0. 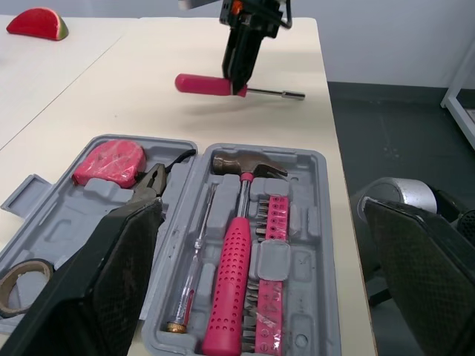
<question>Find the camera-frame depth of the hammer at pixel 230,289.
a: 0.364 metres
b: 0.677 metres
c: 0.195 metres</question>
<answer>c: 0.195 metres</answer>
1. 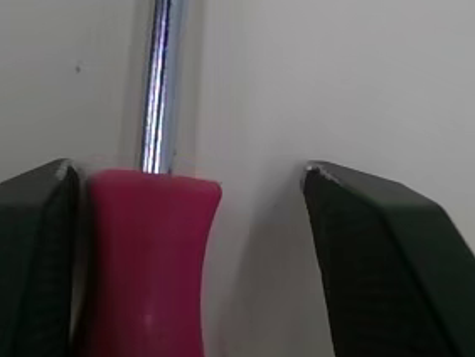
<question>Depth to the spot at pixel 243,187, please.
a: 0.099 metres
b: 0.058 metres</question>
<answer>a: 0.099 metres</answer>
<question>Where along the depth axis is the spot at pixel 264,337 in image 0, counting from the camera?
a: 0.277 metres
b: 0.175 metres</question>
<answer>b: 0.175 metres</answer>
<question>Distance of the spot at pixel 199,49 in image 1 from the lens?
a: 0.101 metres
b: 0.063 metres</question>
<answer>a: 0.101 metres</answer>
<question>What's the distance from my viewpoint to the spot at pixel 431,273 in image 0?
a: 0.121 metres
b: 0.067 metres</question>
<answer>b: 0.067 metres</answer>
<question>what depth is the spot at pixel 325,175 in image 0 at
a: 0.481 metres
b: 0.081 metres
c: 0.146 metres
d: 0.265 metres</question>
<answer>d: 0.265 metres</answer>
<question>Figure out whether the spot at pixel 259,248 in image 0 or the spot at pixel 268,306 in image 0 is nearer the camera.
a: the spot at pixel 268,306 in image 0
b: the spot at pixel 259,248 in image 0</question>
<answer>a: the spot at pixel 268,306 in image 0</answer>
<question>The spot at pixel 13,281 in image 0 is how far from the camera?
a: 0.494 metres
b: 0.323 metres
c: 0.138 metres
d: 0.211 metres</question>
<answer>d: 0.211 metres</answer>
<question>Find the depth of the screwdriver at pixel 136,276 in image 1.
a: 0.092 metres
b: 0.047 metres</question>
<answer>a: 0.092 metres</answer>
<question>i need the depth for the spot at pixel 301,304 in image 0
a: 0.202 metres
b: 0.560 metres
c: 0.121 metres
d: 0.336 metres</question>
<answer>a: 0.202 metres</answer>
